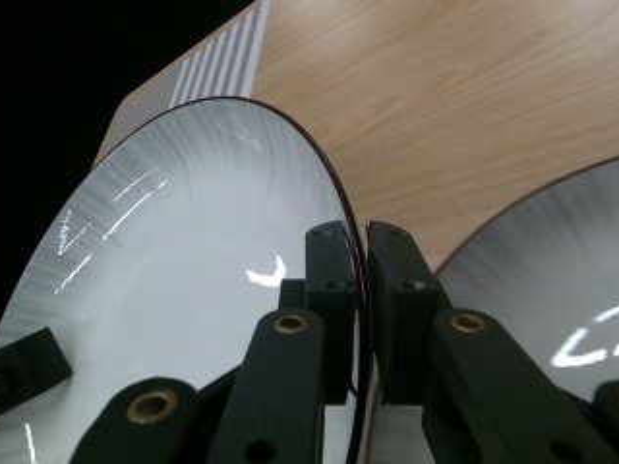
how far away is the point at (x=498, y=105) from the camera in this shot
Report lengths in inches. That's 8.2 inches.
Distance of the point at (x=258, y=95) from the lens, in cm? Around 37.1 centimetres.
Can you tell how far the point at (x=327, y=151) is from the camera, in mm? About 277 millimetres from the camera.
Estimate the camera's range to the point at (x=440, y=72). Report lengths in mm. Its depth is about 243 millimetres.
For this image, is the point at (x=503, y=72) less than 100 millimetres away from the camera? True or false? false
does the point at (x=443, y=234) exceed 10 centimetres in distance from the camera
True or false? true
